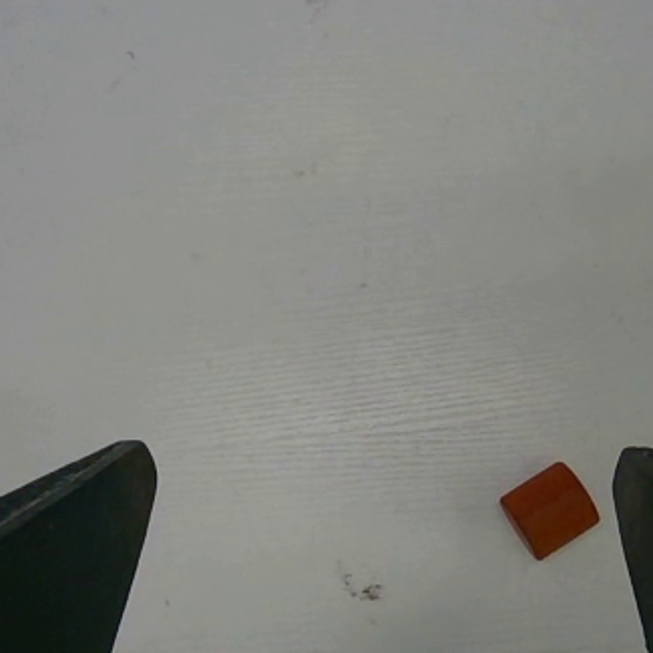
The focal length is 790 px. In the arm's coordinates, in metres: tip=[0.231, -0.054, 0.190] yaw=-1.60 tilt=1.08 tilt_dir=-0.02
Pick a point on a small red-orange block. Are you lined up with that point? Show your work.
Small red-orange block: at (551, 509)
Going straight down, the gripper lands at: (402, 497)
Offset right in the image ~ 0.058 m
Offset up in the image ~ -0.004 m
Image right, in the arm's axes = (cos(yaw), sin(yaw)) = (cos(-1.60), sin(-1.60)) = (-0.029, -1.000)
Image up, in the arm's axes = (-sin(yaw), cos(yaw)) = (1.000, -0.029)
Move = offset right * image right + offset up * image up = 0.058 * (-0.029, -1.000) + (-0.004) * (1.000, -0.029) = (-0.006, -0.058) m
New position = tip + move = (0.231, -0.054) + (-0.006, -0.058) = (0.225, -0.112) m
Distance to move = sqrt((-0.006)**2 + (-0.058)**2) = 0.058 m
Lined up (within 0.02 m)? 0.058 >= 0.02, so no
